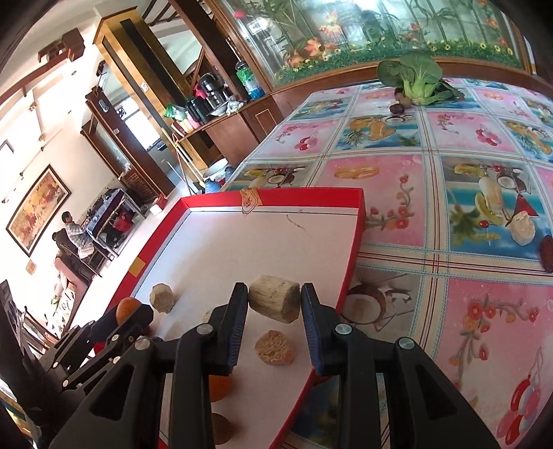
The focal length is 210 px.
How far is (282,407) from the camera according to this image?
94 millimetres

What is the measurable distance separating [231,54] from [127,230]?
132.22 inches

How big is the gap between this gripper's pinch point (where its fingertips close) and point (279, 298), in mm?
20

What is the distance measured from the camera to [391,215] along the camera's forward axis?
15.8 centimetres

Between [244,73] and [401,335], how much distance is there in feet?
4.76

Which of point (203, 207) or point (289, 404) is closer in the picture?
point (289, 404)

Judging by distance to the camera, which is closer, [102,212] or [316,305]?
[316,305]

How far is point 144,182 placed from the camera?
304.0 cm

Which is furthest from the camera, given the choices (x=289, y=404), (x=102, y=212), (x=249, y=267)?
(x=102, y=212)

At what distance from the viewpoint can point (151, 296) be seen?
0.572 feet

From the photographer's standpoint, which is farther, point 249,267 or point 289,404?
point 249,267

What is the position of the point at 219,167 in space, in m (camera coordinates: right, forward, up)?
(-0.469, 1.726, 0.567)

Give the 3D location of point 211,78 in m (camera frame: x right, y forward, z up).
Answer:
(-0.494, 1.301, 1.222)

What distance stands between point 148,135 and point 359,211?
201.15 inches

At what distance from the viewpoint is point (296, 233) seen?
18.4 cm

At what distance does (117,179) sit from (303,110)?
4773 mm

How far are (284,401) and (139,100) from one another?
7.806 ft

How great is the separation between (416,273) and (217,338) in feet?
0.41

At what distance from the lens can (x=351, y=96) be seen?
393 mm

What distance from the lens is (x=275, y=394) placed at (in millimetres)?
102

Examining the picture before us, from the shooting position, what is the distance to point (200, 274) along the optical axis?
20.2cm

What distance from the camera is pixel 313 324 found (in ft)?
0.27

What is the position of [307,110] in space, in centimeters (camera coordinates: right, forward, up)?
(7.6, 41.8, 27.7)

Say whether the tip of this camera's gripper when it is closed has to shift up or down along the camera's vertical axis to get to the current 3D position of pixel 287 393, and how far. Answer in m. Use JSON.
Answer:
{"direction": "down", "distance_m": 0.058}

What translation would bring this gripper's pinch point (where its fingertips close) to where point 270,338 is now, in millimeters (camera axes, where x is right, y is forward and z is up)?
(-3, -10, -27)

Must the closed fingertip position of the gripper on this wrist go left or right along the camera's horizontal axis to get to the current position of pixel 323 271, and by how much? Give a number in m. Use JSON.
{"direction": "right", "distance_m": 0.035}

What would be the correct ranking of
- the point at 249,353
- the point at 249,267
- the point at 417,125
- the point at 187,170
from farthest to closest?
the point at 187,170 > the point at 417,125 > the point at 249,267 > the point at 249,353
